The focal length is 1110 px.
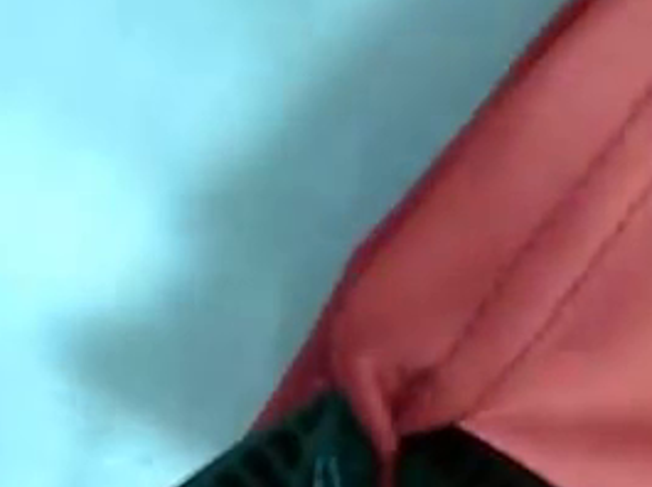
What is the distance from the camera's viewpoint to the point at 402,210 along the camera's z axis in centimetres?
13.5

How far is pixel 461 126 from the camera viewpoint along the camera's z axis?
0.139m

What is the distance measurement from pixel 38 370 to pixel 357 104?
57 mm

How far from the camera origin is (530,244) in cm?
13.1

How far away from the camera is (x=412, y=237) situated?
0.435 ft

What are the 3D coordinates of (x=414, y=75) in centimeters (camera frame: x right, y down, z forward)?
(1.1, -2.1, 13.7)

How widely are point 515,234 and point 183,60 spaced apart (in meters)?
0.046

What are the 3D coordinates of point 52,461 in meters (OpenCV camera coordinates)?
(-0.038, 0.031, 0.160)

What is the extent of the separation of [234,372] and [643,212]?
2.34 inches

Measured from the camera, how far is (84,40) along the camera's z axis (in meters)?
0.138

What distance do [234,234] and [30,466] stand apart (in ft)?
0.153

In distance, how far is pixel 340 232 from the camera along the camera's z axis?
14.5 cm

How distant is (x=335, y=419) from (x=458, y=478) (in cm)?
1.7

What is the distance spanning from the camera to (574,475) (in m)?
0.143

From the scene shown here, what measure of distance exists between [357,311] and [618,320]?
1.28 inches

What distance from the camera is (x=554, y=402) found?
0.459 ft

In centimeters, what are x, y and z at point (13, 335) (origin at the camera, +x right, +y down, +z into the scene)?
(-4.2, 1.2, 15.3)

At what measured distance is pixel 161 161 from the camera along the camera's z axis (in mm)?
143
